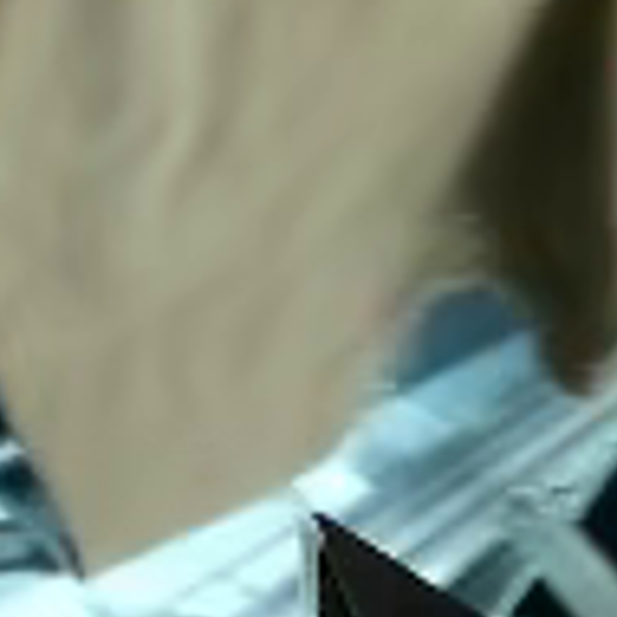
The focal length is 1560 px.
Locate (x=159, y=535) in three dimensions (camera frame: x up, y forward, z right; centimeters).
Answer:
(-4.9, 33.5, -3.2)

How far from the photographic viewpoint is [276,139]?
264 millimetres

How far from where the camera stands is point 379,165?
30.0cm

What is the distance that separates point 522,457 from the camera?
1.996ft

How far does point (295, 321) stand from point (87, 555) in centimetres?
6.4

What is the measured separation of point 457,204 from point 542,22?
0.152 ft

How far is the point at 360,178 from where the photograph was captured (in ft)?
0.976

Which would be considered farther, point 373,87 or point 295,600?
point 295,600

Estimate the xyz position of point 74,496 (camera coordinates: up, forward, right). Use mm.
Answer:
(-36, 296, -45)

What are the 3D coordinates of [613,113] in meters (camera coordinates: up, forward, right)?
(0.038, 0.316, 0.060)

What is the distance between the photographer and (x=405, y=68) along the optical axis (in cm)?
28.1

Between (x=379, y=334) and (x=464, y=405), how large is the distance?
0.606ft

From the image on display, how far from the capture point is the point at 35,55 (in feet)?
0.693

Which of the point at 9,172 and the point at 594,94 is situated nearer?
the point at 9,172

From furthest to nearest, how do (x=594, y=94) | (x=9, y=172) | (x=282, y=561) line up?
(x=282, y=561) > (x=594, y=94) > (x=9, y=172)

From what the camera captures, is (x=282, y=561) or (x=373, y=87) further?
(x=282, y=561)

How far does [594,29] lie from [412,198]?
48 millimetres

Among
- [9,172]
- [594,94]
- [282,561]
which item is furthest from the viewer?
[282,561]

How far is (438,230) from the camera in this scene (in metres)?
0.344

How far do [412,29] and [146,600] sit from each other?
0.172 m

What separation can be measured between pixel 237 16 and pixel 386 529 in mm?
327

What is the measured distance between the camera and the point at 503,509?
0.588 m

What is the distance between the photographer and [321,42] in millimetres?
255
